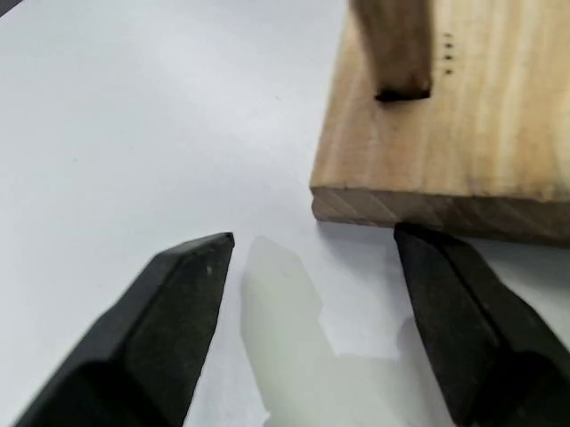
<question>What's the depth to point (x=412, y=152) (cm)?</question>
<answer>7.8 centimetres</answer>
<question>How far does point (x=401, y=157) lie from the point of view of this shot (cm)?</question>
<answer>7.8 centimetres</answer>
<question>Q: distance between point (x=268, y=319) and point (x=234, y=368) (cm)?</question>
<answer>2.0 centimetres</answer>
